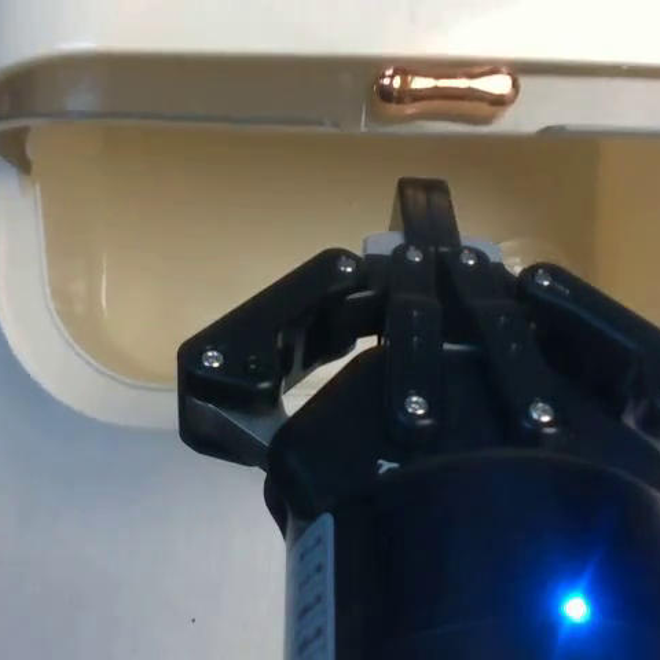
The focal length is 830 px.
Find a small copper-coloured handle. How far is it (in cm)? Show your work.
Position in the image: (476, 95)
Edges: (376, 94), (517, 94)
Size in pixels = 517 - 376 = 141 px
Actual size ≈ 4.4 cm
Depth = focal length × actual size / size in pixels = 830 × 4.4 / 141 = 25.9 cm
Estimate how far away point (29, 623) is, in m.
0.51
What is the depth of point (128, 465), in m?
0.52
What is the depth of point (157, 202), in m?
0.52
